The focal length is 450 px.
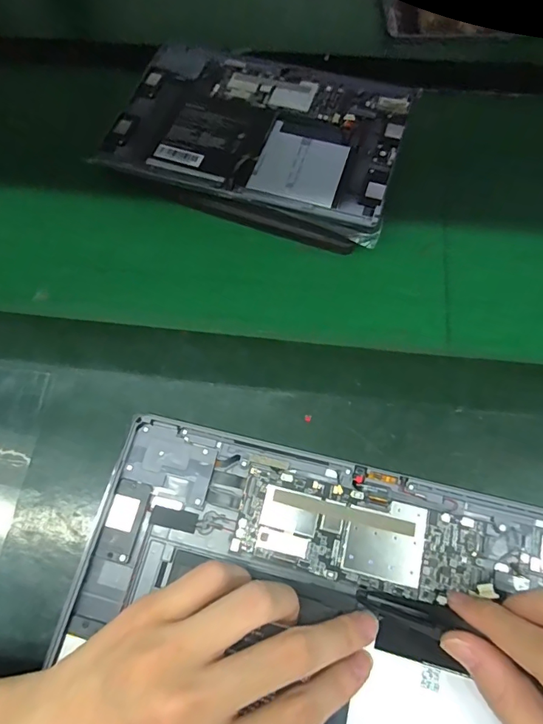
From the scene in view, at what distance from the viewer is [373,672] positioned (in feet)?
0.684

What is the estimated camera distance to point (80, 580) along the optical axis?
0.225 metres

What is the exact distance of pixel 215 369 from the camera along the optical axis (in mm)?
321

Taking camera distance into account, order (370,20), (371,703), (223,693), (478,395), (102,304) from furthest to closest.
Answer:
(370,20), (102,304), (478,395), (371,703), (223,693)

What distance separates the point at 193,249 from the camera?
1.203 feet

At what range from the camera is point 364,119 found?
414 mm

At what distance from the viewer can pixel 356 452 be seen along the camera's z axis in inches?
11.79

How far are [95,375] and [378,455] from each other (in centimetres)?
20.4

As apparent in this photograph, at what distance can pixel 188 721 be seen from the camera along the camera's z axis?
0.154 metres

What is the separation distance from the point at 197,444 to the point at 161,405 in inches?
2.86

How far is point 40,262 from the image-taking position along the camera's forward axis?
37.4 cm

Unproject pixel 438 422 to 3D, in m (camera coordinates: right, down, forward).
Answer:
(0.113, 0.041, 0.304)

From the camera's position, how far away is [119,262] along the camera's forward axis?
1.217 ft

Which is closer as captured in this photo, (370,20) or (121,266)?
(121,266)

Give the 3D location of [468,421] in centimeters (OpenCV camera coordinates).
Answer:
(13.3, 4.0, 30.4)

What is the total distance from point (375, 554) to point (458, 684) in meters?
0.064

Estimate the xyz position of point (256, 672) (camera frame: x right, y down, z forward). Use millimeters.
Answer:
(-6, 117, 169)

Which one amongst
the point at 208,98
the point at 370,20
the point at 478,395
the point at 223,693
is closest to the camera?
the point at 223,693

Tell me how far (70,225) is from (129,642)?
0.327 meters

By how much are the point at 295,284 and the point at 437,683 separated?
25.7 centimetres

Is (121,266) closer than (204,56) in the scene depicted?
Yes

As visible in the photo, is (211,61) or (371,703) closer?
(371,703)

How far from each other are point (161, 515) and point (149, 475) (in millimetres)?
22
